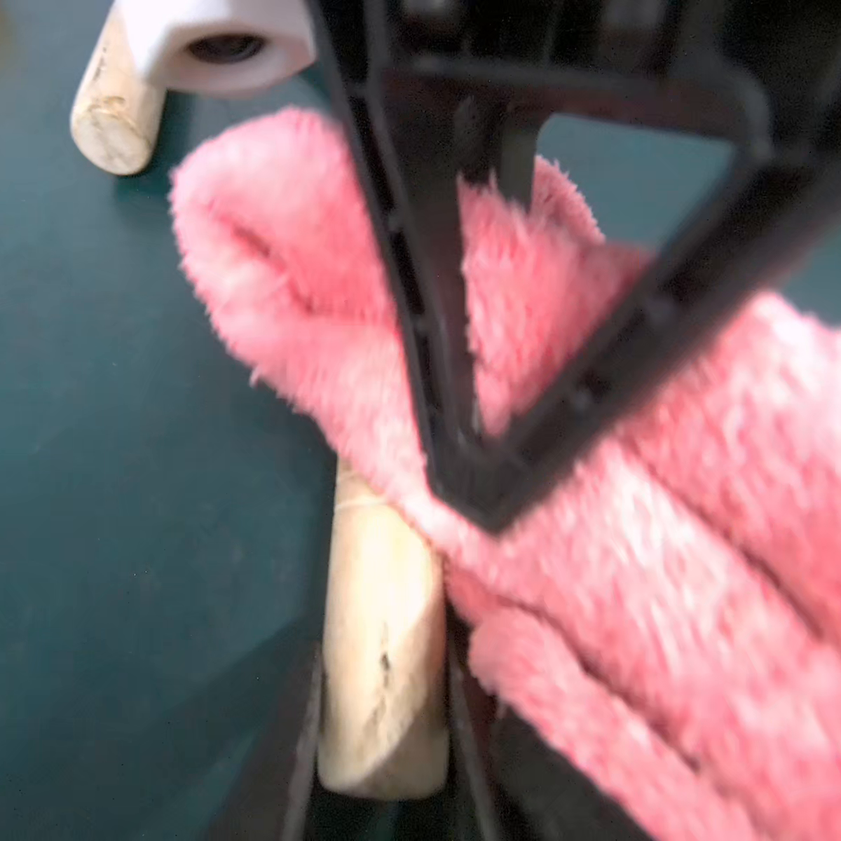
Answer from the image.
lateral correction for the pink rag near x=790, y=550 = Right
